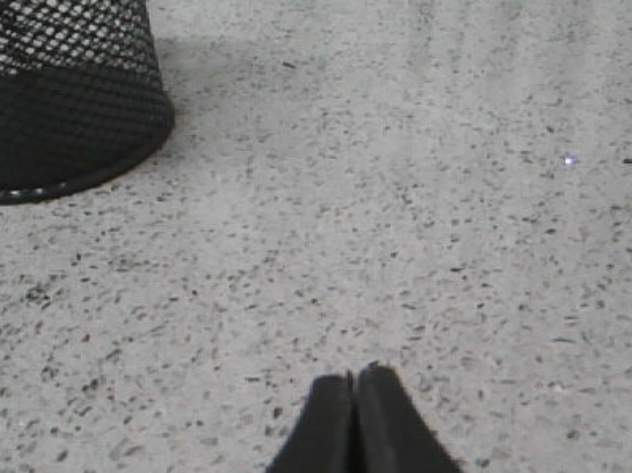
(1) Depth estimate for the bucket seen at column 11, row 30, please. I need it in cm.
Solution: 21.2 cm or so.
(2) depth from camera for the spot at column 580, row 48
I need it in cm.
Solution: It's roughly 28.9 cm from the lens.
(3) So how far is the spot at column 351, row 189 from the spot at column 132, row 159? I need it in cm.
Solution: Roughly 6.9 cm.
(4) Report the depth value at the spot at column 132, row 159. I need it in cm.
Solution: Roughly 24.3 cm from the viewpoint.
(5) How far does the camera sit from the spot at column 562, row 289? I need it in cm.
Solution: Depth: 18.8 cm.
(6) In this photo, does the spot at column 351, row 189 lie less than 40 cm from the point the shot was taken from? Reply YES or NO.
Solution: YES
